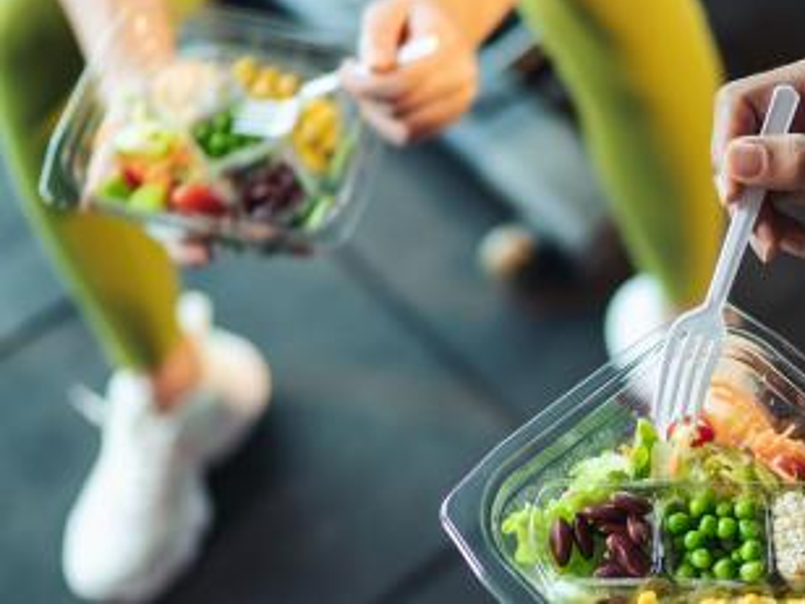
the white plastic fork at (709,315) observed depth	35.8 in
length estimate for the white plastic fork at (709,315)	6.1 in
